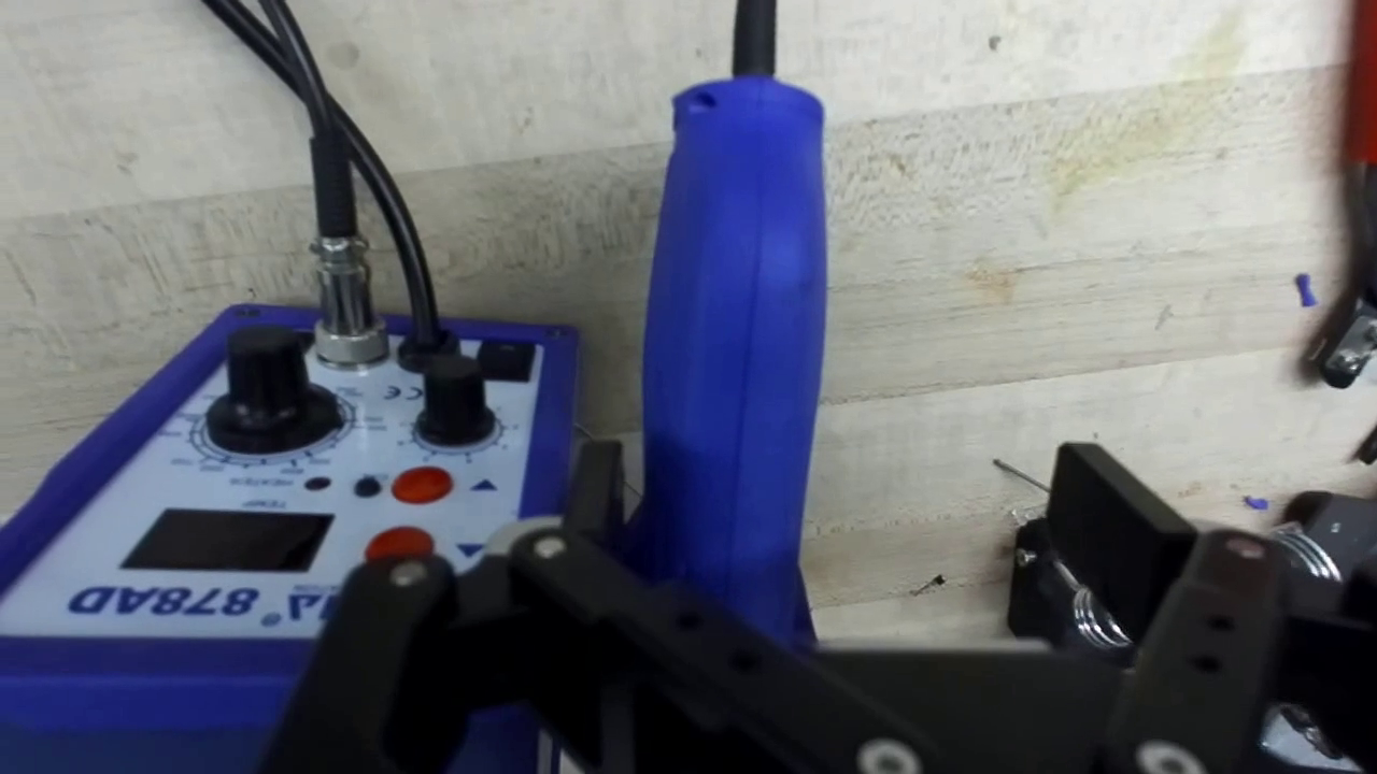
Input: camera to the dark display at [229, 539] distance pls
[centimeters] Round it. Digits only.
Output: 15
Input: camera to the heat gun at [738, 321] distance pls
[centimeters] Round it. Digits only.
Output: 15
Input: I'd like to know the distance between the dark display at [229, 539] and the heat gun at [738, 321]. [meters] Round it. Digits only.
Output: 0.10
